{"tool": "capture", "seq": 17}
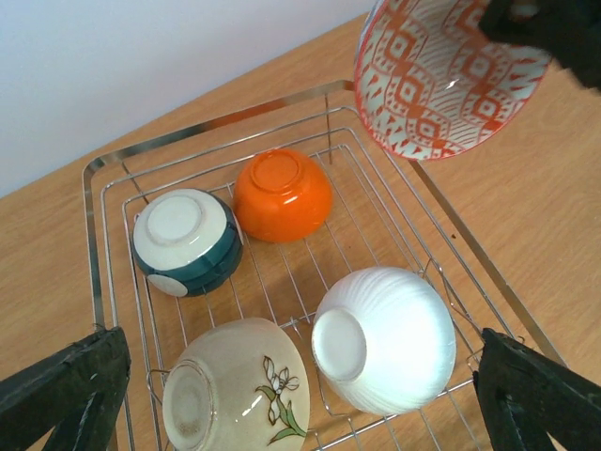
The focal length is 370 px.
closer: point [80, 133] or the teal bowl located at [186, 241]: The teal bowl located at [186, 241]
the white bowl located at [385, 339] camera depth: 25.4 cm
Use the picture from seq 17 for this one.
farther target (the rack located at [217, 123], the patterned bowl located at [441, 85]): The rack
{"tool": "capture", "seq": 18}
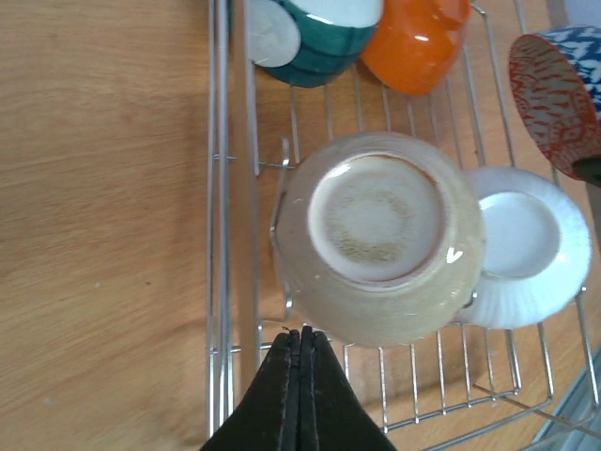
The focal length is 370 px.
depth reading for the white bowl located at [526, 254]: 20.8 cm
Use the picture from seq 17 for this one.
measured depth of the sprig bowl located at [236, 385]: 23.9 cm
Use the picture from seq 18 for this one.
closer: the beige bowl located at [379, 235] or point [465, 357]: The beige bowl located at [379, 235]
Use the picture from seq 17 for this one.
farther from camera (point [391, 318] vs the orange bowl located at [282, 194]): The orange bowl located at [282, 194]
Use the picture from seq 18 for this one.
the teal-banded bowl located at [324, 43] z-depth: 22.0 cm
